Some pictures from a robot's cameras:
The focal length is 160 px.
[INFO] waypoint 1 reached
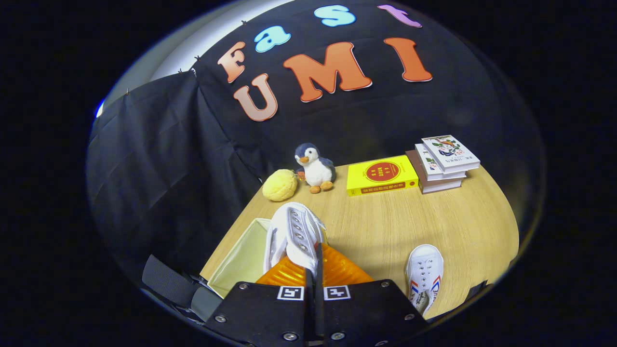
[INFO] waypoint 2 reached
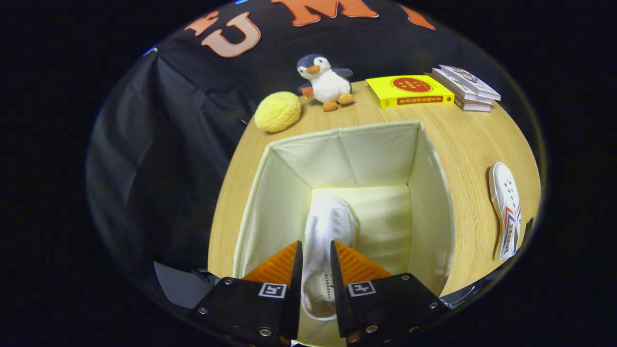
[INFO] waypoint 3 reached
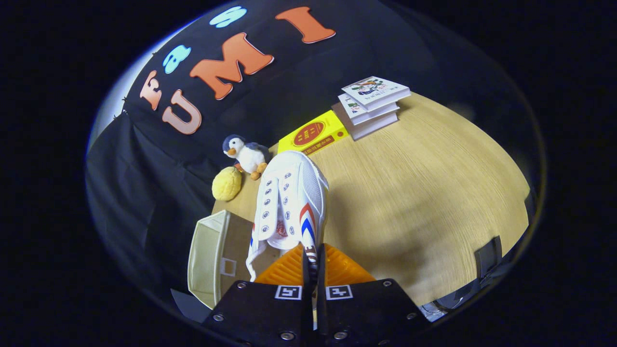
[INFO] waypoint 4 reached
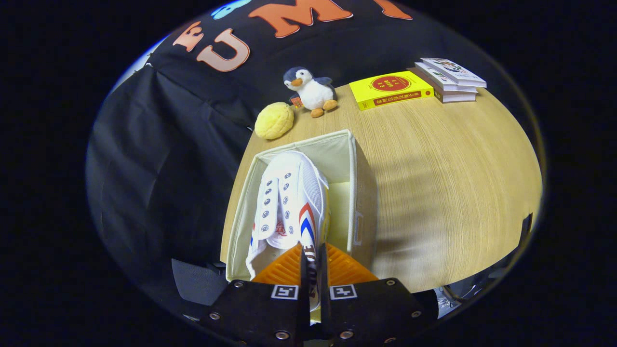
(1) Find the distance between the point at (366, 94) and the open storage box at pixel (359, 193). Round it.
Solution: Straight line: 41 cm.
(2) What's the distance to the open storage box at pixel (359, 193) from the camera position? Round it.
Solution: 17 cm or so.
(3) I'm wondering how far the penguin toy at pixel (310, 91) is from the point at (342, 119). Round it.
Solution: About 16 cm, straight-line.
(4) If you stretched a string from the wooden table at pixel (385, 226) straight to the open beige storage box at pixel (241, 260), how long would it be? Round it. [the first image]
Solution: It's about 39 cm.
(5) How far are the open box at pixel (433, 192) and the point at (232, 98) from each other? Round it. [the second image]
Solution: Approximately 103 cm.
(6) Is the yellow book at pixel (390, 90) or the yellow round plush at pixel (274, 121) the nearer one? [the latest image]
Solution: The yellow book sits closer.
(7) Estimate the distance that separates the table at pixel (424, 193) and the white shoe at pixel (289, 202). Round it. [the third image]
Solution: Around 25 cm, point to point.
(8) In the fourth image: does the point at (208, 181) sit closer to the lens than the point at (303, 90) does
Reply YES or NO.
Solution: NO
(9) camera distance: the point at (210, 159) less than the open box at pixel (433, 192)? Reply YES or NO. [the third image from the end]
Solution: NO
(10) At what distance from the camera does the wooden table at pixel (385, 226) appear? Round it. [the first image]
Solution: About 40 cm from the camera.
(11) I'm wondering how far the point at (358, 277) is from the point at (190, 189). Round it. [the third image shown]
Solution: They're about 125 cm apart.
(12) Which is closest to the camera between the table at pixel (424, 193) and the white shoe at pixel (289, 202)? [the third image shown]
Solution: That would be the white shoe.
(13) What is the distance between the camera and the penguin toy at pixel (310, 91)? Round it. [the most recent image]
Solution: About 45 cm from the camera.
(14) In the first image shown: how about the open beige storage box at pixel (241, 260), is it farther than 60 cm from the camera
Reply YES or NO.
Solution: NO
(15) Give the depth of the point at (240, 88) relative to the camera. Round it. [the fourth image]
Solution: Depth: 71 cm.
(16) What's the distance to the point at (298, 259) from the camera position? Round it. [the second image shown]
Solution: 11 cm.
